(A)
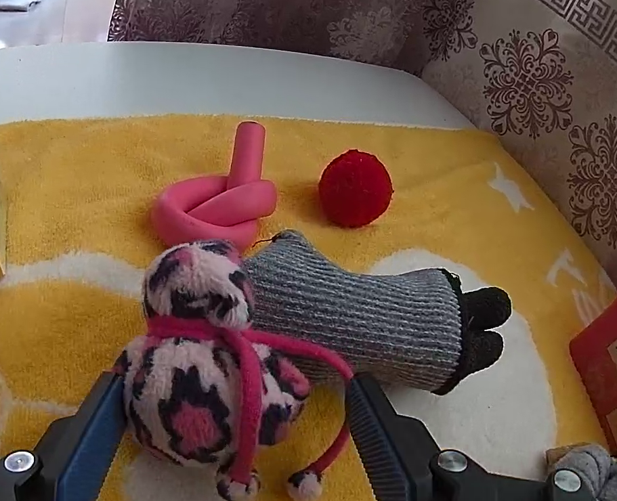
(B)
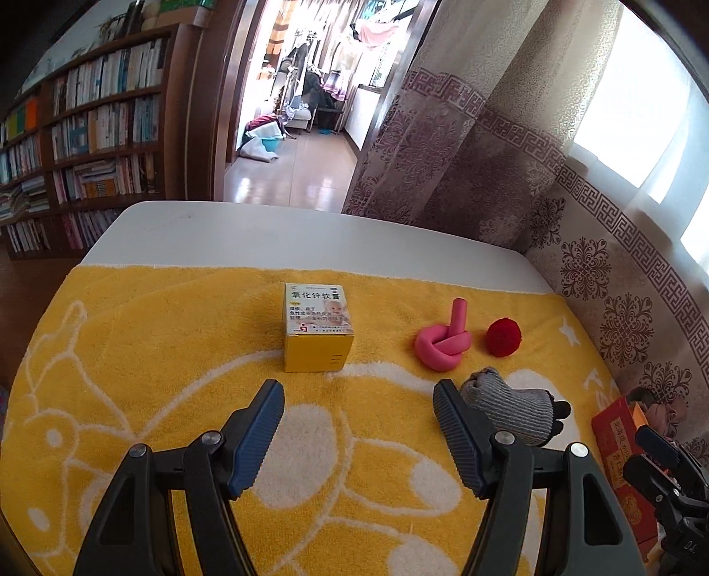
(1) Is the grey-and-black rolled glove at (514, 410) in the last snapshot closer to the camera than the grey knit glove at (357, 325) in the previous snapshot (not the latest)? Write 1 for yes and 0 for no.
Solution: 0
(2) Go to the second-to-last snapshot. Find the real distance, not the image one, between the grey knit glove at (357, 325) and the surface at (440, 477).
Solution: 64 mm
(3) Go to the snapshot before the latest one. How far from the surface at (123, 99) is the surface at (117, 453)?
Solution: 233 mm
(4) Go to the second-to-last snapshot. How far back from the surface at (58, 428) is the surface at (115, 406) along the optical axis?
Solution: 20 mm
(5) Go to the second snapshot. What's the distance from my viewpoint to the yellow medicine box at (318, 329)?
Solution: 172 mm
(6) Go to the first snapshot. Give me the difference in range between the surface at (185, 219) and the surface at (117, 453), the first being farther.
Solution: 56 mm
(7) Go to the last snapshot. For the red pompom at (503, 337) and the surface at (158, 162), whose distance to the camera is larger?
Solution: the surface at (158, 162)
